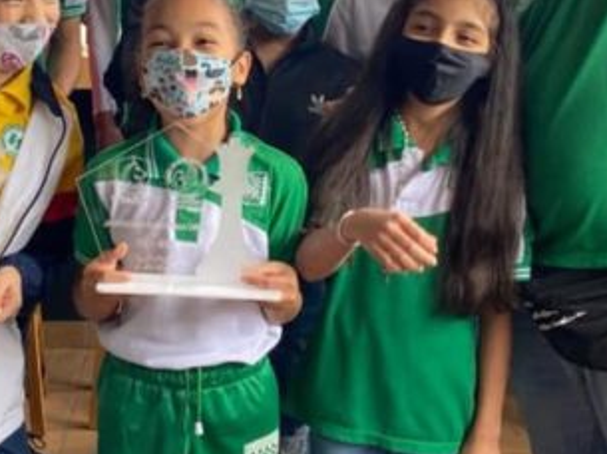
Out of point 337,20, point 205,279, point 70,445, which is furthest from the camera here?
point 70,445

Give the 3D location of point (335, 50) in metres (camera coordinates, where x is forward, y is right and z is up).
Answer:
(1.95, 0.06, 0.31)

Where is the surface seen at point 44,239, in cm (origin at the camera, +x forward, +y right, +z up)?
(172, -40, -2)

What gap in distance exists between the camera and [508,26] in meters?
1.64

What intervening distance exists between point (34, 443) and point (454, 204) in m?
1.84

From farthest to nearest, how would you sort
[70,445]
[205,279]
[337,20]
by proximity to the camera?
[70,445] → [337,20] → [205,279]

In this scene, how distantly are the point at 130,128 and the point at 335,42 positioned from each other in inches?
16.5

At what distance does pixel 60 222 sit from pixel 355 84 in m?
0.51

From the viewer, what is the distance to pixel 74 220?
1.71m

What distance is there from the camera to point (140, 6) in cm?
190

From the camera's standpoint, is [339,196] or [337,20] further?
[337,20]

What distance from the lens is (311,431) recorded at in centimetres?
177

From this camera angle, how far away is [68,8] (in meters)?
2.10

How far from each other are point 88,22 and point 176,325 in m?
0.99

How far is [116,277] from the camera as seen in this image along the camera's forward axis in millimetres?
1487

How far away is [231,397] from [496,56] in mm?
627

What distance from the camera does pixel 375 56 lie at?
1.69 meters

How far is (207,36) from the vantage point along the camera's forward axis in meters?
1.57

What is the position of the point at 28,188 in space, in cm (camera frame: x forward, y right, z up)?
(164, -41, 6)

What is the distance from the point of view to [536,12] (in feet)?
5.52

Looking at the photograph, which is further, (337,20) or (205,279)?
(337,20)

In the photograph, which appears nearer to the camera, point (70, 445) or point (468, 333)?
point (468, 333)

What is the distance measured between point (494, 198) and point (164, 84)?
502mm
